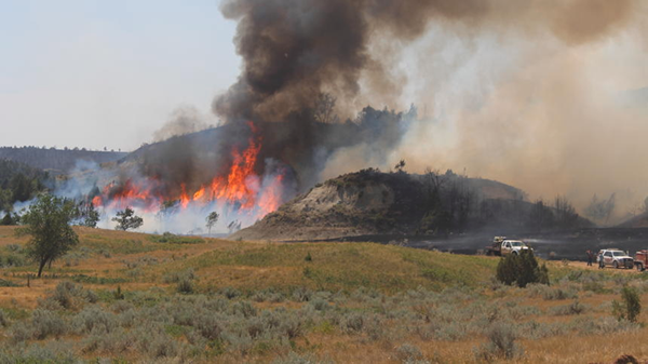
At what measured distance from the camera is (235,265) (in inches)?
1810

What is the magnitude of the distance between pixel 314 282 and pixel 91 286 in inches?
639

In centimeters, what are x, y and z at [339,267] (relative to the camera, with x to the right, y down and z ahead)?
(131, 713, 4375)

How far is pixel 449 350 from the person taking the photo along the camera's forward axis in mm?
14031

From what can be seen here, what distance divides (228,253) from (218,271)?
6.98 m

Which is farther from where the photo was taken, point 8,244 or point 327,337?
point 8,244

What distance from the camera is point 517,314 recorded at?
22.8 metres

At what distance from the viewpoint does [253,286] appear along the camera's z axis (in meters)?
38.5

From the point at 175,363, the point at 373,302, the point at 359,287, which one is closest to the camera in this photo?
the point at 175,363

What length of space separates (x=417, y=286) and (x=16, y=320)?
27271 mm

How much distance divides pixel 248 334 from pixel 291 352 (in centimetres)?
477

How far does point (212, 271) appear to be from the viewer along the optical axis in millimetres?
43812

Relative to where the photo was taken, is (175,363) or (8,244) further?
(8,244)

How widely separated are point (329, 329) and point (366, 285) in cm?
2090

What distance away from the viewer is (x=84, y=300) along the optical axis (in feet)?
93.4

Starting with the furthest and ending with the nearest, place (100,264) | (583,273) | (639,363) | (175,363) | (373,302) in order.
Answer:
1. (100,264)
2. (583,273)
3. (373,302)
4. (175,363)
5. (639,363)

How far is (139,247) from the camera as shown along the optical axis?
77.0 meters

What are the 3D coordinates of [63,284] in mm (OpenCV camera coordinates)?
(-14570, 5732, 29234)

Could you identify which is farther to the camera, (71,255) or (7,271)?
(71,255)

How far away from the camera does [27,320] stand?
68.9 feet

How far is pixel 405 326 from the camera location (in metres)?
19.5

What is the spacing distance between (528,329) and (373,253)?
102 feet

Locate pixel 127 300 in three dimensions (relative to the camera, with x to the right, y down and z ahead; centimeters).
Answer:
(-1095, 664, 2923)
